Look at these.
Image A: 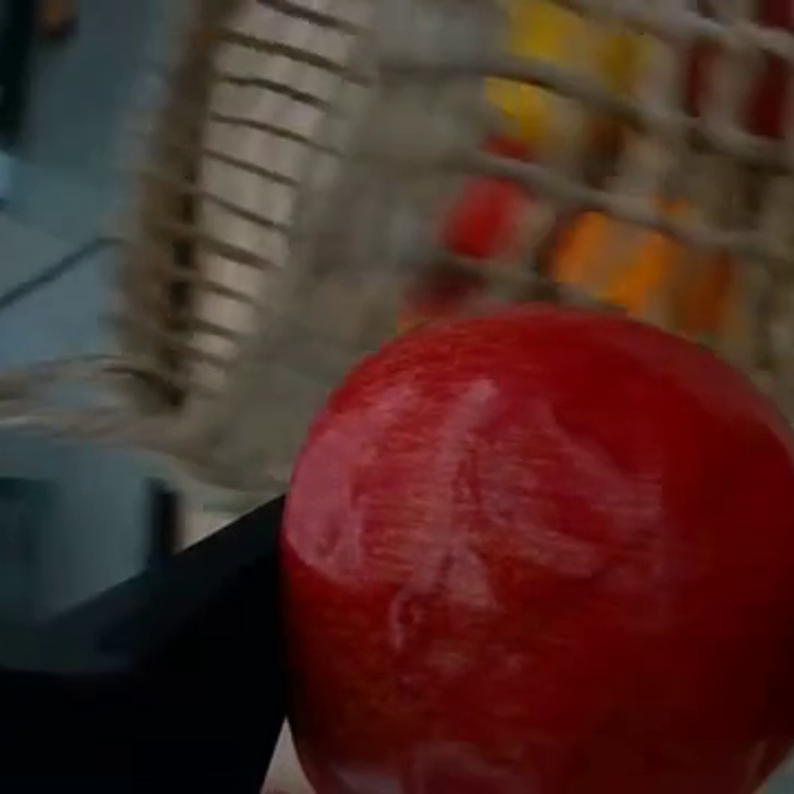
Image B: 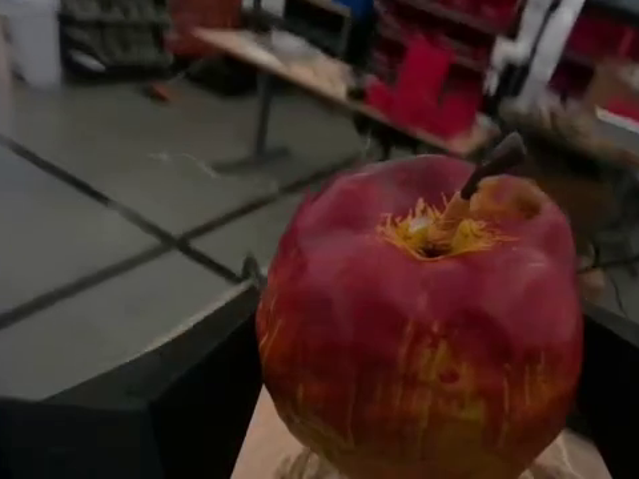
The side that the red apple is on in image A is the right.
